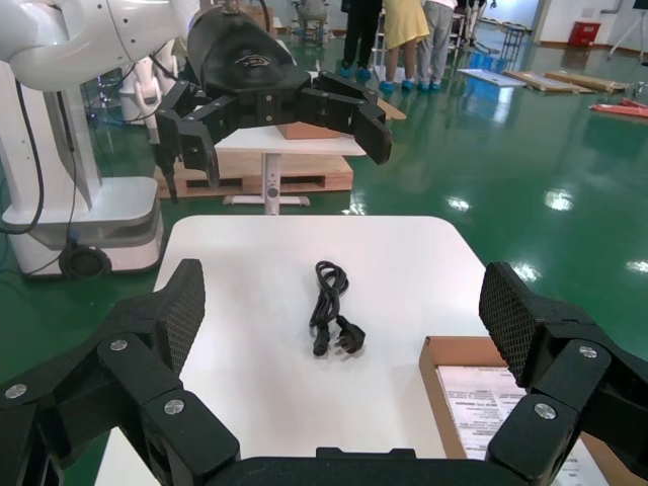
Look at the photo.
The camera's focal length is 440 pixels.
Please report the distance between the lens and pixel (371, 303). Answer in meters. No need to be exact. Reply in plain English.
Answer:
From the lens, pixel (371, 303) is about 0.72 m away.
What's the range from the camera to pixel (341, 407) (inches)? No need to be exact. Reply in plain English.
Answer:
From the lens, pixel (341, 407) is about 22 in away.
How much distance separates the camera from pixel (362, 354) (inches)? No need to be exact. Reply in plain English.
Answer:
The range from the camera to pixel (362, 354) is 25 in.
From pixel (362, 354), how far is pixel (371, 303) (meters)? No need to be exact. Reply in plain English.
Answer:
distance from pixel (362, 354) to pixel (371, 303) is roughly 0.11 m
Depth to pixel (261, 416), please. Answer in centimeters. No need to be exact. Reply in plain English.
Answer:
Pixel (261, 416) is at a depth of 55 cm.
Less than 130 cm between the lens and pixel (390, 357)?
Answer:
yes
